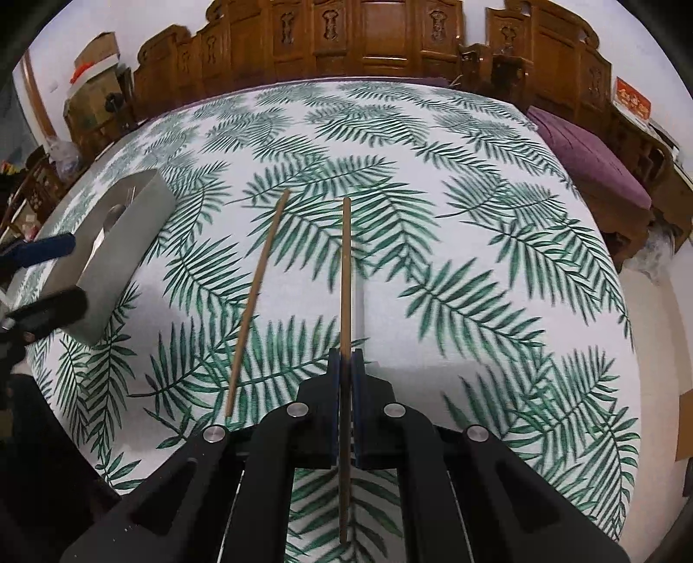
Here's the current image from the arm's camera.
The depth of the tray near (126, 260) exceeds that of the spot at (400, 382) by six centimetres.
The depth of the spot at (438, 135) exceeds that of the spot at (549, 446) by nineteen centimetres.
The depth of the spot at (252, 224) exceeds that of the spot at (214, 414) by nine centimetres.
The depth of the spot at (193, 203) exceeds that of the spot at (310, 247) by six centimetres.
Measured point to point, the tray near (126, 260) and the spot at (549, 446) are thirty-nine centimetres apart.
